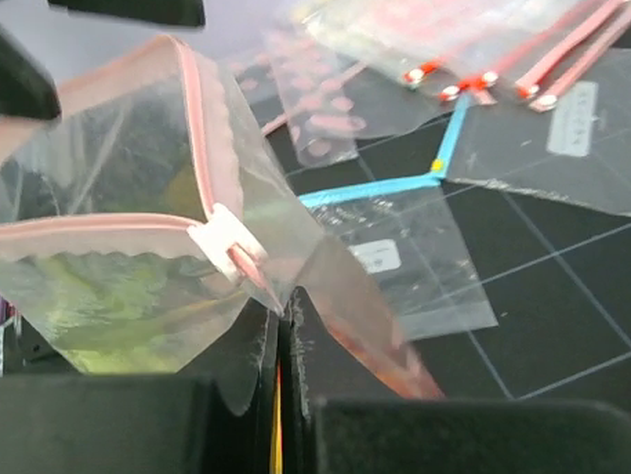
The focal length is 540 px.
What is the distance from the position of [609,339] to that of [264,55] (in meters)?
0.54

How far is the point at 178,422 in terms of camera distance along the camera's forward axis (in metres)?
0.04

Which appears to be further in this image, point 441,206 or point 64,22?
point 64,22

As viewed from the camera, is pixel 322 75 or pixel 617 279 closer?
pixel 617 279

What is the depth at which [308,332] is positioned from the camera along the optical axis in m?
0.10

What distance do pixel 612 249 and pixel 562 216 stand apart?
0.05 metres

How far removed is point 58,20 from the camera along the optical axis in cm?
65.4

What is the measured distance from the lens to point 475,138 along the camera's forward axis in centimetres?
59.0

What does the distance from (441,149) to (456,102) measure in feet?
0.26

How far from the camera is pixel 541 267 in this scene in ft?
1.60

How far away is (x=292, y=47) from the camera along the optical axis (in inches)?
28.70

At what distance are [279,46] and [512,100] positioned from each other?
313 mm

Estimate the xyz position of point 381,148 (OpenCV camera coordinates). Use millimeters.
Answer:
(73, -98, 602)

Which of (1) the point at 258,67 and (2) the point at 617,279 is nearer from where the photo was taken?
(2) the point at 617,279

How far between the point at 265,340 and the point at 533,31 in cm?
69.9

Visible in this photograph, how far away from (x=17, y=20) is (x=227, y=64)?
0.866ft

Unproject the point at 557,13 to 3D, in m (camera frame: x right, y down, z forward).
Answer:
(0.308, -0.286, 0.697)

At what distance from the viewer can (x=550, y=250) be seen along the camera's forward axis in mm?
496

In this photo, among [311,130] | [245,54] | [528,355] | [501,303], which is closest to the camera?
[528,355]

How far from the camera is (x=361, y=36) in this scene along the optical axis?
28.30 inches

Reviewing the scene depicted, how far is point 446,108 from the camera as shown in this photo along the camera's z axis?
62.3 centimetres

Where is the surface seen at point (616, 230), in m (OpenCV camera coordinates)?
(0.273, -0.006, 0.500)

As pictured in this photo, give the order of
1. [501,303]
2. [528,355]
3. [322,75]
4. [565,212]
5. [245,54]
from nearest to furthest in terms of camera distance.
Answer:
[528,355], [501,303], [565,212], [322,75], [245,54]
